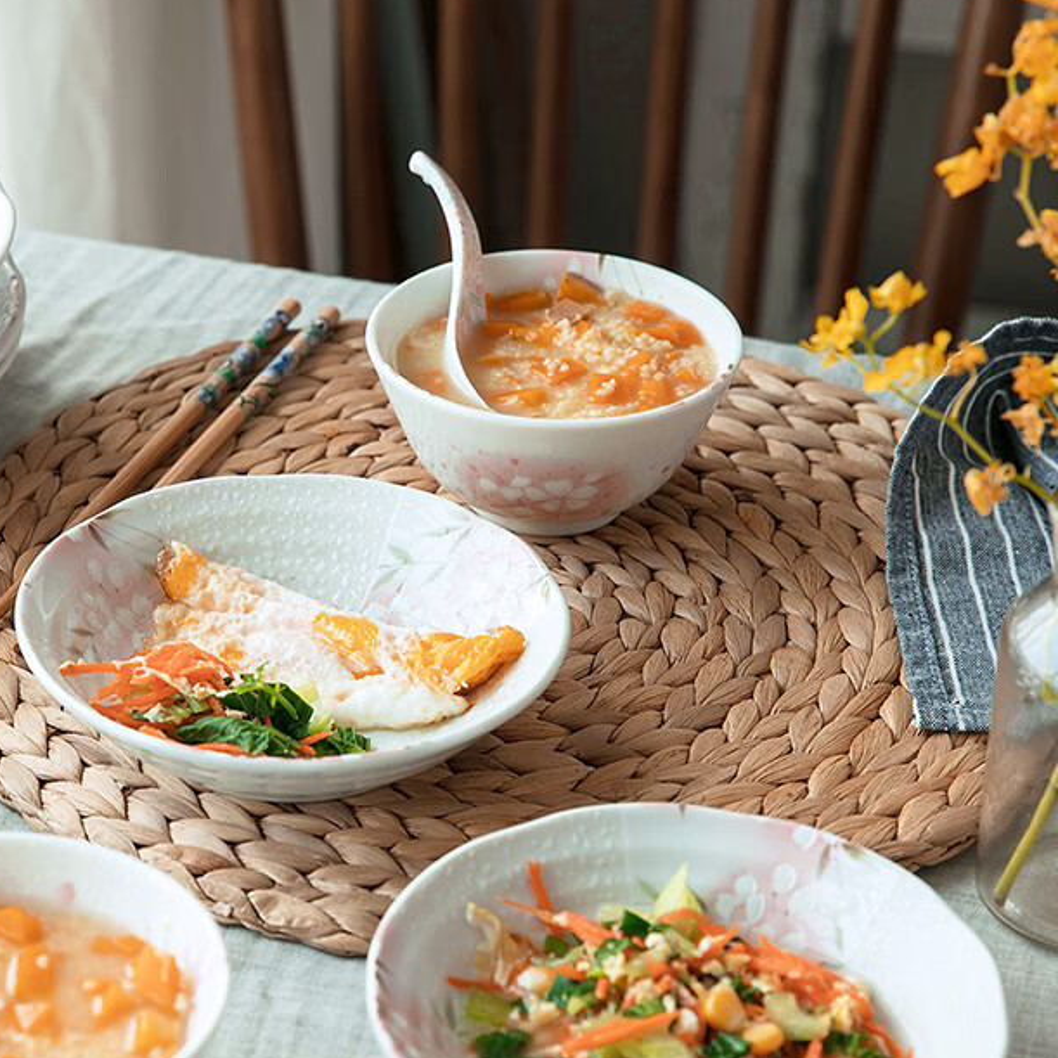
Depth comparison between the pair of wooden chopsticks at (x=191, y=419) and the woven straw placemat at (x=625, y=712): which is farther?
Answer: pair of wooden chopsticks
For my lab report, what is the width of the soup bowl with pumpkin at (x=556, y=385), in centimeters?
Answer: 12.2
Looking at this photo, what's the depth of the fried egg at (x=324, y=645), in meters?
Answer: 0.840
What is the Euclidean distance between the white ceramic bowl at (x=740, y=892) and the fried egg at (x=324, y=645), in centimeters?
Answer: 16.9
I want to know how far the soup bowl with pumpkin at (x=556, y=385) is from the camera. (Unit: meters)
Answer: 0.924
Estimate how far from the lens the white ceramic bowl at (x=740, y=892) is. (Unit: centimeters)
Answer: 74.0
